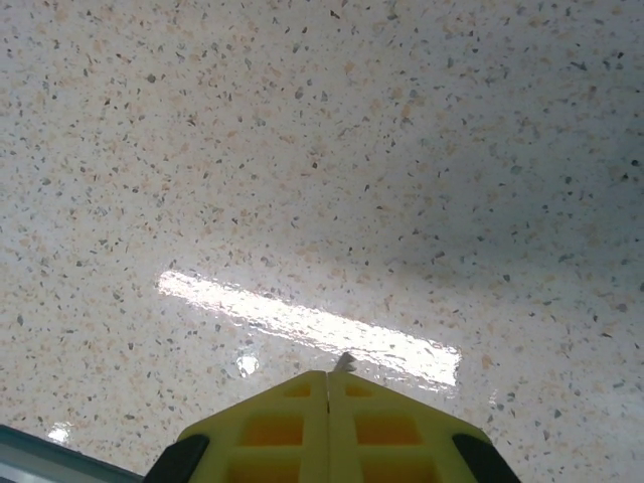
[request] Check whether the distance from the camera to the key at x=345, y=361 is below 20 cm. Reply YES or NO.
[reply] YES
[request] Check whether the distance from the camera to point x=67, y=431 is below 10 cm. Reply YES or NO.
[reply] NO
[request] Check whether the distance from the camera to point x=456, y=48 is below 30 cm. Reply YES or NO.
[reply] YES
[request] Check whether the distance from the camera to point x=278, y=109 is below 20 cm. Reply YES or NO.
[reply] YES
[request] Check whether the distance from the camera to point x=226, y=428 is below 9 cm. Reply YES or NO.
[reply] YES
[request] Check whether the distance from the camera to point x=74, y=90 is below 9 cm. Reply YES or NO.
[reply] NO
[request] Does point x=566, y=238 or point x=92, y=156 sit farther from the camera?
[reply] point x=92, y=156
